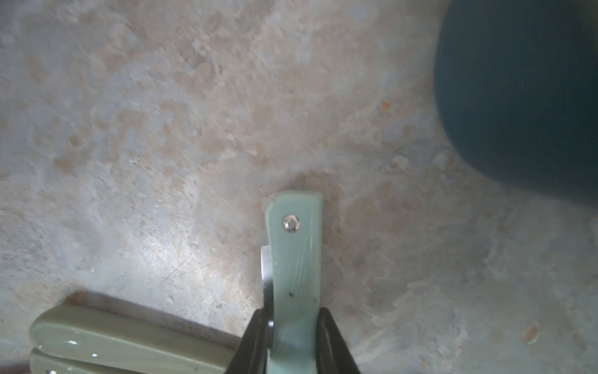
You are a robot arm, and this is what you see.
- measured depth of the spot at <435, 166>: 8 centimetres
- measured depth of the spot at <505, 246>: 9 centimetres
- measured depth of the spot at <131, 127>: 8 centimetres
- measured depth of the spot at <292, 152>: 8 centimetres
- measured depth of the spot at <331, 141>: 8 centimetres
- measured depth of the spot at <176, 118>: 8 centimetres
